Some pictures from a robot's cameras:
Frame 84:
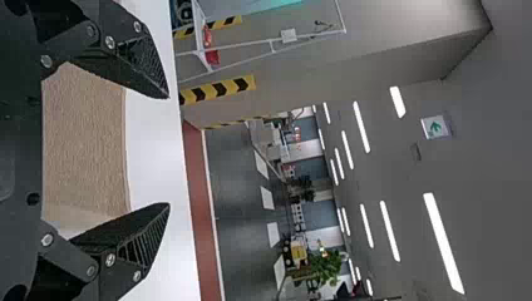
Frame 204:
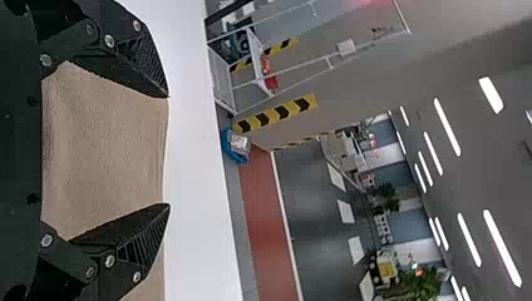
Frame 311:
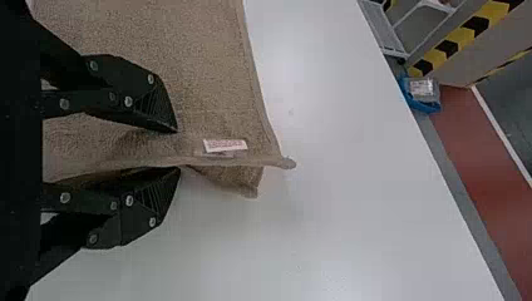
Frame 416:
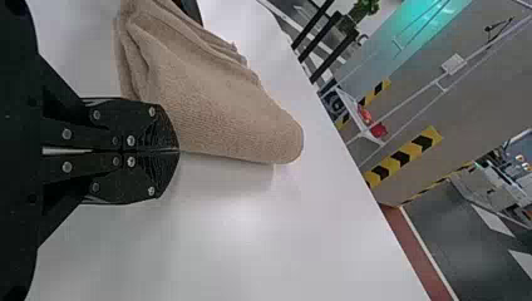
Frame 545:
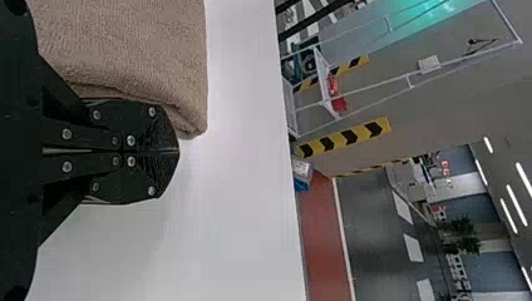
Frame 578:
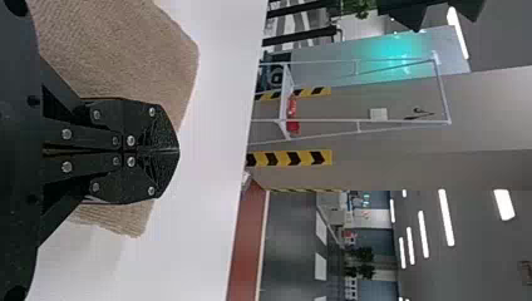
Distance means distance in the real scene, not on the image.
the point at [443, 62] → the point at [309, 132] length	1.3m
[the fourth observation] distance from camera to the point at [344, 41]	2.1m
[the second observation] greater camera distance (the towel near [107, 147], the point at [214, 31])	the point at [214, 31]
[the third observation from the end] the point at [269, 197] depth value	0.3m
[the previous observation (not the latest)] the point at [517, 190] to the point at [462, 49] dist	8.0m
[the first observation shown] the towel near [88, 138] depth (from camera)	0.3m
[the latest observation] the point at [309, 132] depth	2.3m
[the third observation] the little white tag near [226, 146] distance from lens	0.2m
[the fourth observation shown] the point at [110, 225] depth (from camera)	0.2m
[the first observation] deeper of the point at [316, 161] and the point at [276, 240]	the point at [316, 161]
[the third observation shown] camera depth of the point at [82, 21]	0.2m
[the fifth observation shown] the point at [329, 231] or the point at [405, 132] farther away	the point at [329, 231]
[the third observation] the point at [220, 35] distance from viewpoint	0.3m
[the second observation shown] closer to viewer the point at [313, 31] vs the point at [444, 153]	the point at [313, 31]
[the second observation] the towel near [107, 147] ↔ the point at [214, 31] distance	2.7m
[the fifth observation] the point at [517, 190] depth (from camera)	7.4m
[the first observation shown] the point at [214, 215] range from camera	3.1m
